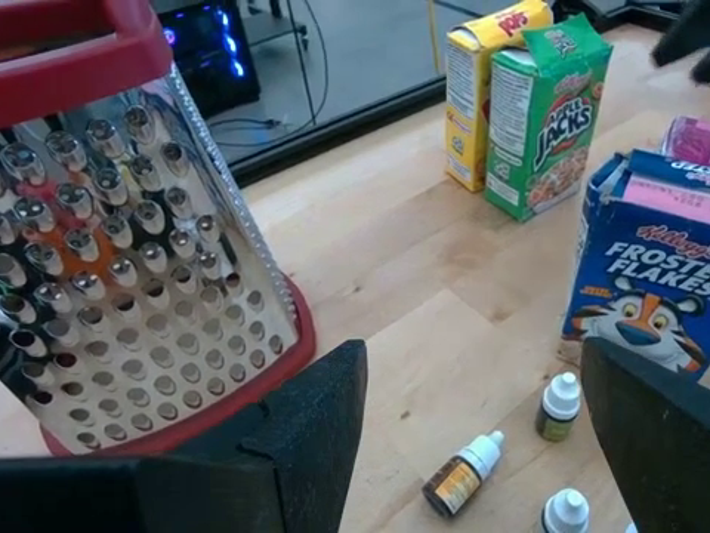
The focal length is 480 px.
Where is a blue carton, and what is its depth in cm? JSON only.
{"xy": [687, 224], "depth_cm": 18.8}
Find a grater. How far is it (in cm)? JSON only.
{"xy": [129, 310], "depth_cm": 20.6}
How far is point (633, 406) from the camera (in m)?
0.083
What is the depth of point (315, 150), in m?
0.457
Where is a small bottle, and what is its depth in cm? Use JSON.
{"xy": [457, 480], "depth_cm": 22.1}
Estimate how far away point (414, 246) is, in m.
0.360
